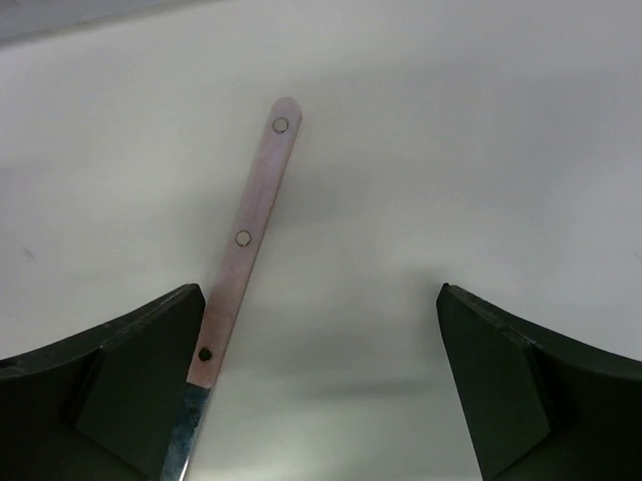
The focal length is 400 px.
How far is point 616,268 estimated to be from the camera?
14.6 cm

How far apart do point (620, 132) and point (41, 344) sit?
24.2cm

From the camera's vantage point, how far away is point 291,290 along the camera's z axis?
0.153m

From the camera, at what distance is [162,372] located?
0.112m

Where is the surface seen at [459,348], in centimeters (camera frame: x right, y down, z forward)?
(4.5, 3.5, 12.4)

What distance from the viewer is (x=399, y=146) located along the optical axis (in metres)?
0.154

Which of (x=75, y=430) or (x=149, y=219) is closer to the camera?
(x=75, y=430)

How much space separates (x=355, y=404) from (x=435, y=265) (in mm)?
61

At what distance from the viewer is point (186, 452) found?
0.488ft

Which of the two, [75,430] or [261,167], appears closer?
[75,430]

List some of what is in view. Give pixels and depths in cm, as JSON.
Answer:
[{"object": "pink-handled knife", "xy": [246, 235], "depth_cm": 15.5}]

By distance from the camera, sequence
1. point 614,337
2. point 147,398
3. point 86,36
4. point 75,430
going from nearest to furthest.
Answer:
point 75,430 → point 147,398 → point 614,337 → point 86,36

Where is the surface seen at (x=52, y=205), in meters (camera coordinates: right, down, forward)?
(-0.109, -0.014, 0.161)

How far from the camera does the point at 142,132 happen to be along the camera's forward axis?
16.1 cm

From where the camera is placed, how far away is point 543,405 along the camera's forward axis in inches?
3.06

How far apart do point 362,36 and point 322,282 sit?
3.92 inches

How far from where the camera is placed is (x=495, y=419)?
9.9 cm

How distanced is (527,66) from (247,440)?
0.595 ft
